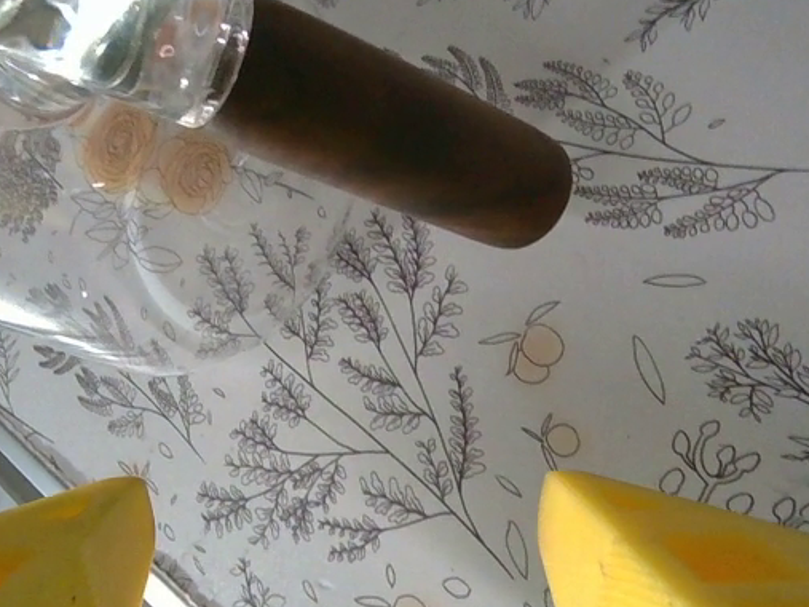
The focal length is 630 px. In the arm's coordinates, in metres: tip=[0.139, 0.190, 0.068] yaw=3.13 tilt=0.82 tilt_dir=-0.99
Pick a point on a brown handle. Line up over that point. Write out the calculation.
Brown handle: at (324, 106)
Going straight down, the gripper lands at: (474, 466)
Offset right in the image ≈ 0.011 m (as if seen from straight overhead; perspective puts the point's pixel left of the landing spot)
Offset up in the image ≈ 0.052 m
Image right, in the arm's axes = (cos(yaw), sin(yaw)) = (cos(3.13), sin(3.13)) = (-1.000, 0.012)
Image up, in the arm's axes = (-sin(yaw), cos(yaw)) = (-0.012, -1.000)
Move = offset right × image right + offset up × image up = 0.011 × (-1.000, 0.012) + 0.052 × (-0.012, -1.000) = (-0.012, -0.052) m
Goal = tip + move = (0.139, 0.190) + (-0.012, -0.052) = (0.127, 0.138) m
Length of the move = √((-0.012)² + (-0.052)²) = 0.053 m
Already lined up (within 0.02 m)? 0.053 ≥ 0.02, so no
